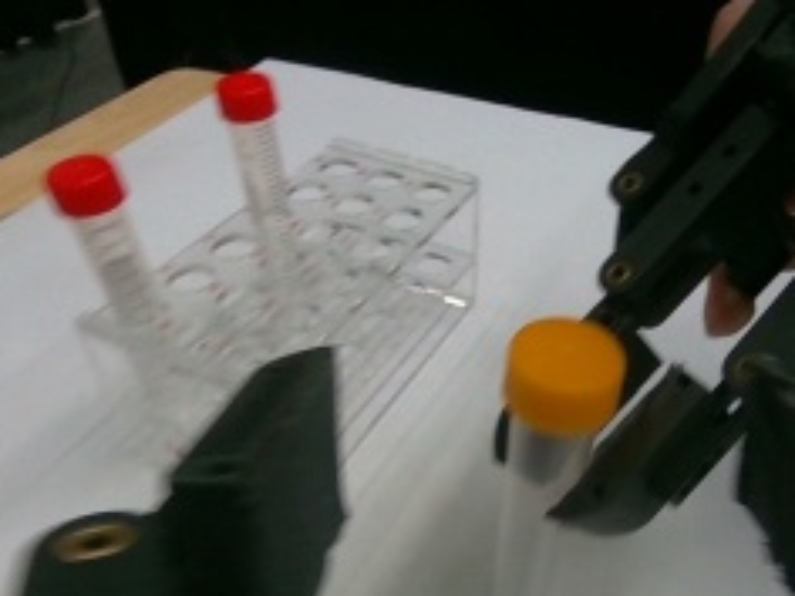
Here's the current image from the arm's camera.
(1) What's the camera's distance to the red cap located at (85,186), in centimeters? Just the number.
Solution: 21.2
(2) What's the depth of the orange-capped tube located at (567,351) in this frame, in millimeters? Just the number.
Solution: 130
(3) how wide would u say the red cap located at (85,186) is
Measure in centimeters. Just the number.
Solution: 1.8
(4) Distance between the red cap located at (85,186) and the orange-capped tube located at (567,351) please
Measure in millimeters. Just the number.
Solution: 162
